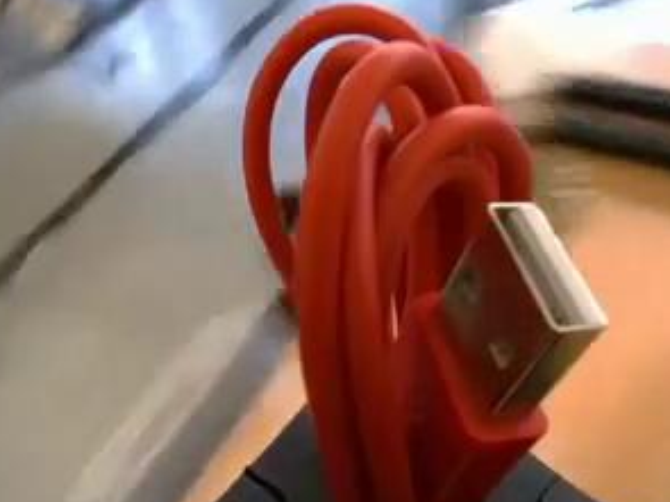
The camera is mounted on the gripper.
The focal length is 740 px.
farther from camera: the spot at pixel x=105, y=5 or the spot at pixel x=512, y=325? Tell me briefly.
The spot at pixel x=105, y=5 is deeper.

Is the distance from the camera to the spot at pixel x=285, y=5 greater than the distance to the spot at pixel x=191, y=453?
yes

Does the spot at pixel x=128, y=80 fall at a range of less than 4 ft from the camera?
no

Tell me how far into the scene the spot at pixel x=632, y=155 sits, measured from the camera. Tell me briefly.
Roughly 1.9 ft.

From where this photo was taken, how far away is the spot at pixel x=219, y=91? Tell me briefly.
Roughly 7.6 ft from the viewpoint.

